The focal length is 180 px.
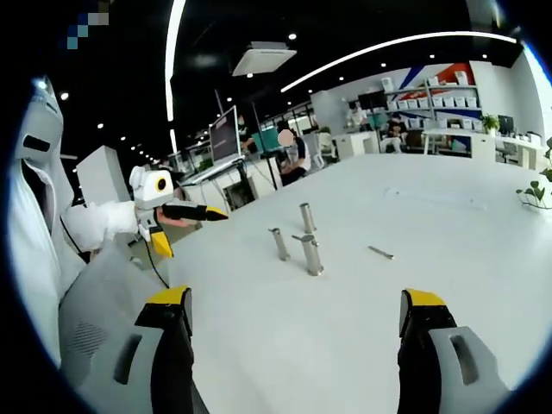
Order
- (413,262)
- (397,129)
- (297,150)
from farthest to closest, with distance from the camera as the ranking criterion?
(397,129), (297,150), (413,262)

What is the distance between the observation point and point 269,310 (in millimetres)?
226

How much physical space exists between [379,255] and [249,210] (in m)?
0.474

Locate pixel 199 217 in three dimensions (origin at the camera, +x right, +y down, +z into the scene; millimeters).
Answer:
(-173, 13, 328)

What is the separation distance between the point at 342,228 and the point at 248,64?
3448 millimetres

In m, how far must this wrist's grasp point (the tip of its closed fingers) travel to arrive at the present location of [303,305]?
0.115

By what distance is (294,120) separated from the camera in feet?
17.109

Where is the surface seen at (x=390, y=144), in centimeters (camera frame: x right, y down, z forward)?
(238.6, -155.7, 361.6)

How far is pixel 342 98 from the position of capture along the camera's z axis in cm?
474.7

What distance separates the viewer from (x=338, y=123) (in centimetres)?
513.0

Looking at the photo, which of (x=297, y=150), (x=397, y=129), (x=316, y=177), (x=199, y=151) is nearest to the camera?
(x=316, y=177)

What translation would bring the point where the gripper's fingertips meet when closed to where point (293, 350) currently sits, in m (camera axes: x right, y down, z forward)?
(0.002, 0.093, 0.034)

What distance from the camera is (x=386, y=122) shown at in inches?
150.51

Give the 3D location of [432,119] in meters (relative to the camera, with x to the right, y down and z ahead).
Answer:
(3.774, -2.397, 3.220)

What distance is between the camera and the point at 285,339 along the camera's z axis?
0.579 feet

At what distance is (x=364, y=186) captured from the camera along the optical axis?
0.559 metres

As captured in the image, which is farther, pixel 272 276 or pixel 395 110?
pixel 395 110

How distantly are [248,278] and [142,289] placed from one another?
0.222 metres

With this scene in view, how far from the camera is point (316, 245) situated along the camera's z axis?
24.6 cm

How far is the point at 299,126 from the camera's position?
5.305m

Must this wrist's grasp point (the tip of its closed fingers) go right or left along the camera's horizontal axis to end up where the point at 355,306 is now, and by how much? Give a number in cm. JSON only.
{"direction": "right", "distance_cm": 7.9}

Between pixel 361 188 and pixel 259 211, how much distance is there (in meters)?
0.341

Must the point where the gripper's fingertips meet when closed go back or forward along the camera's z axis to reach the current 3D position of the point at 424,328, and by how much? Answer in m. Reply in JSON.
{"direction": "back", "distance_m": 0.074}

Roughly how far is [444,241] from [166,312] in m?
0.364

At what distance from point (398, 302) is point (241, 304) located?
219 millimetres

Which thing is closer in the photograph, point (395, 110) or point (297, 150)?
point (297, 150)

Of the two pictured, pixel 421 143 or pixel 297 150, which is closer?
pixel 297 150
